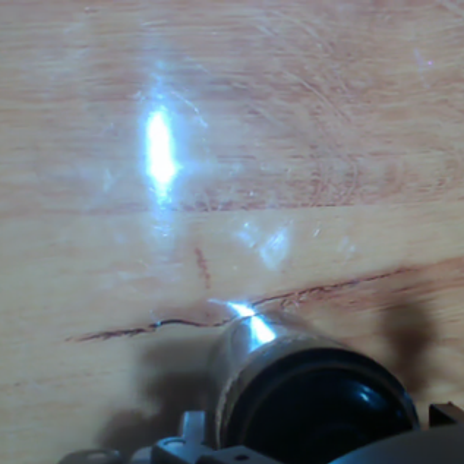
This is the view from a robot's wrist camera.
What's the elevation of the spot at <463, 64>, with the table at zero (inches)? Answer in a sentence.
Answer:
Its height is 0.0 inches.
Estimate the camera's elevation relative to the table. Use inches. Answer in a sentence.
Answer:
The camera is at 12.5 inches.
